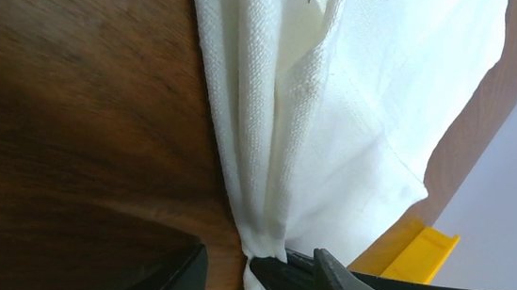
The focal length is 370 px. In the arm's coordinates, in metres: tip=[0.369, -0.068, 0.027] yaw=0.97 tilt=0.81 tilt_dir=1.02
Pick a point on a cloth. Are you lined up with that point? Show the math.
Cloth: at (342, 66)
Going straight down, the gripper lands at: (233, 233)
Error right in the picture: about 0.057 m
Error up in the picture: about 0.056 m
Picture right, in the arm's axes = (cos(yaw), sin(yaw)) = (cos(0.97), sin(0.97)) = (0.565, 0.825)
Picture up, in the arm's axes = (-sin(yaw), cos(yaw)) = (-0.825, 0.565)
Move = error right * picture right + error up * picture up = 0.057 * (0.565, 0.825) + 0.056 * (-0.825, 0.565) = (-0.014, 0.079) m
New position = tip + move = (0.369, -0.068) + (-0.014, 0.079) = (0.355, 0.011) m
Length of the move = sqrt((-0.014)^2 + 0.079^2) = 0.080 m
Lined up (within 0.02 m)? 0.080 >= 0.02, so no
